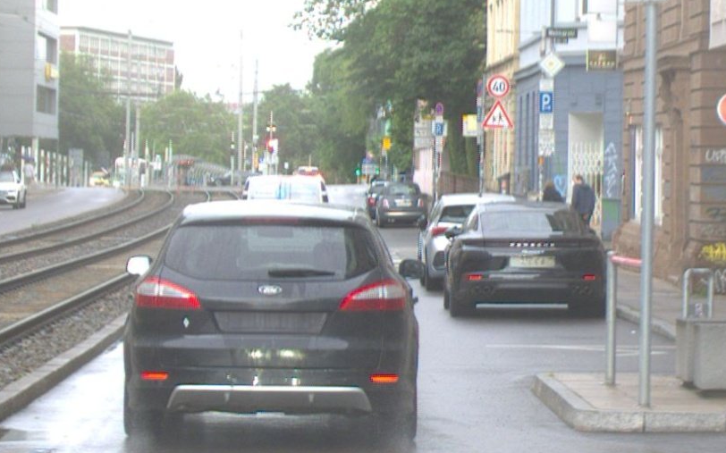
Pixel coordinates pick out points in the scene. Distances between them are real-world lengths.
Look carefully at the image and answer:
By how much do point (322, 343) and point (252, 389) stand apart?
1.59ft

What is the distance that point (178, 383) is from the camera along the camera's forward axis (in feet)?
57.9

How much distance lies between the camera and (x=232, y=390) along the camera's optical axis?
17.6 metres

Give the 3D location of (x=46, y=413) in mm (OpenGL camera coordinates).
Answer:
(-2170, -1270, -20979)

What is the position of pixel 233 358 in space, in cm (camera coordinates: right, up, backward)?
(-74, -75, -1757)

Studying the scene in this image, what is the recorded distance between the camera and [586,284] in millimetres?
37175

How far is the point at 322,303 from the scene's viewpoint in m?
17.7

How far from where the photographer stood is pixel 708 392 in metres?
22.8

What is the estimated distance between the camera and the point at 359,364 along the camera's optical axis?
17.6m

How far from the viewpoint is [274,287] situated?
1757 cm

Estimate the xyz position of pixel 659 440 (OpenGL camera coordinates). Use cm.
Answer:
(192, -137, -1981)

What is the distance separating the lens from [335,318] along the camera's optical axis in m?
17.6

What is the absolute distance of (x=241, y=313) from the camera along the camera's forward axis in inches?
694
